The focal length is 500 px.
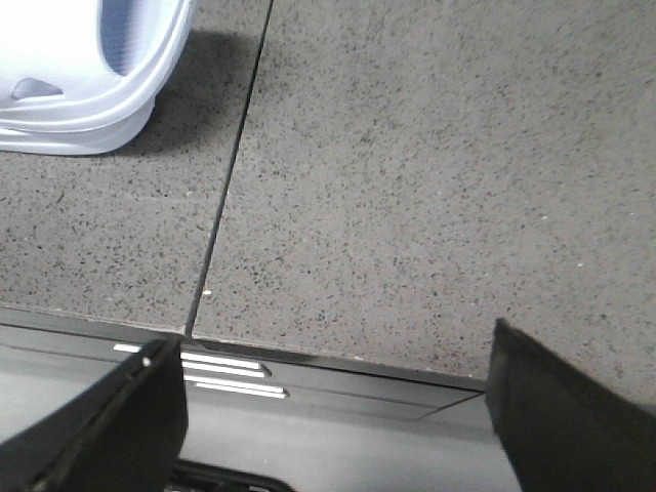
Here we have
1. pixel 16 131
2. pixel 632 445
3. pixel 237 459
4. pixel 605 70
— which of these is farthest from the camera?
pixel 237 459

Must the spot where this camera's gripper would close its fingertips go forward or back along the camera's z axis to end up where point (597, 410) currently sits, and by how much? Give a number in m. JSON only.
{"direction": "back", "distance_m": 0.038}

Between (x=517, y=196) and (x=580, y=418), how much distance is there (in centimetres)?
25.9

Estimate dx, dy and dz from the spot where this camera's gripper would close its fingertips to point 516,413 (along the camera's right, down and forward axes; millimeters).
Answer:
(35, 4, -15)

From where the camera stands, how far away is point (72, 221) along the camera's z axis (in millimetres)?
316

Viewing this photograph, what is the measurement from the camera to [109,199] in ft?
1.055

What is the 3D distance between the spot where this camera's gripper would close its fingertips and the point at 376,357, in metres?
0.171

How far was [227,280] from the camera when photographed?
0.984 ft

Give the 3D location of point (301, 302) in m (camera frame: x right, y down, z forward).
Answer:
(-0.013, 0.040, 0.294)

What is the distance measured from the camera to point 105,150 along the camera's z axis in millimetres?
332

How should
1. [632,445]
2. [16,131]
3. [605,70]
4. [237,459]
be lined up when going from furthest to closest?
1. [237,459]
2. [605,70]
3. [16,131]
4. [632,445]

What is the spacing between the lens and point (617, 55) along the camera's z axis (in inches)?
14.14

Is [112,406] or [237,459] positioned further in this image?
[237,459]

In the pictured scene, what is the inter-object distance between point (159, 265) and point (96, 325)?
0.050 meters

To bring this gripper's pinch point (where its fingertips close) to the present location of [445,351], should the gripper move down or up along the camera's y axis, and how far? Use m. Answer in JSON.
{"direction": "down", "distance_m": 0.033}

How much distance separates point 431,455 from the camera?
105.3 centimetres

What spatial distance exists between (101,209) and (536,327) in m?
0.270

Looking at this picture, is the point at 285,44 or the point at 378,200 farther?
the point at 285,44

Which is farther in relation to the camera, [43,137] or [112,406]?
[43,137]

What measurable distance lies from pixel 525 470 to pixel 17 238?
31.5 centimetres

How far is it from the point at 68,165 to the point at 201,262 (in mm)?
115

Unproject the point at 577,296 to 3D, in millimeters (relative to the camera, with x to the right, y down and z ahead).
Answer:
(145, 36, 292)

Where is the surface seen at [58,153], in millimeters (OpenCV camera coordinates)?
(-172, -52, 329)

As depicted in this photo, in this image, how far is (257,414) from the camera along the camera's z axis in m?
1.082

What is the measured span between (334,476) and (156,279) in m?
0.890

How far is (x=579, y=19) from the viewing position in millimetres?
373

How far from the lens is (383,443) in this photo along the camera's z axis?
1.061 meters
